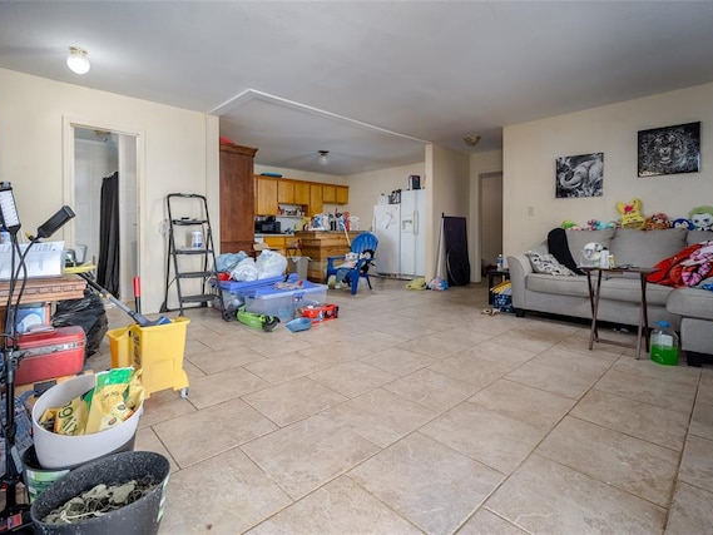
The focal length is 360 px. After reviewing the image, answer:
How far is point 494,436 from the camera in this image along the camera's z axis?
1626 mm

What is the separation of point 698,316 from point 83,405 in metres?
3.54

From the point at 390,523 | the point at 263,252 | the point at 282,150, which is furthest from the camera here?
the point at 282,150

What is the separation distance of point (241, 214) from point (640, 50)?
4467 millimetres

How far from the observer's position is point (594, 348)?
2.90m

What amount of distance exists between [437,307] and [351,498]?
347cm

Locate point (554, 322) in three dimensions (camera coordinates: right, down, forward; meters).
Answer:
(2.05, 0.57, 3.79)

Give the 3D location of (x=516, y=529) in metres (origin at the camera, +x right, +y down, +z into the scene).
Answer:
(0.49, 0.80, 1.11)

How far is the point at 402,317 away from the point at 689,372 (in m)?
2.30

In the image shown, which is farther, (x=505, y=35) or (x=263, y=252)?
(x=263, y=252)

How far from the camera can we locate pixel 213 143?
14.7 ft

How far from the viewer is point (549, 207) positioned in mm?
4737

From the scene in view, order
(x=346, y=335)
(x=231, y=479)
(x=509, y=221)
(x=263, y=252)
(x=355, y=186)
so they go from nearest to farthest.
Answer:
1. (x=231, y=479)
2. (x=346, y=335)
3. (x=263, y=252)
4. (x=509, y=221)
5. (x=355, y=186)

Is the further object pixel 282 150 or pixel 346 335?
pixel 282 150

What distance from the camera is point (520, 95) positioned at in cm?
391

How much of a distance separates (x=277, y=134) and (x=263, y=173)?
2348 millimetres

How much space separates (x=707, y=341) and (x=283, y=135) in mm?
5269

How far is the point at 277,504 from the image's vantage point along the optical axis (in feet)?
3.93

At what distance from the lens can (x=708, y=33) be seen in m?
2.72

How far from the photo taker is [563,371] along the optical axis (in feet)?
7.93

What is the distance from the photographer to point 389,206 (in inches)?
290

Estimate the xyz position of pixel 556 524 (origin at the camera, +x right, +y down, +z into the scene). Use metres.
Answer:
(0.62, 0.80, 1.13)

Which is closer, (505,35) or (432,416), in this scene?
(432,416)
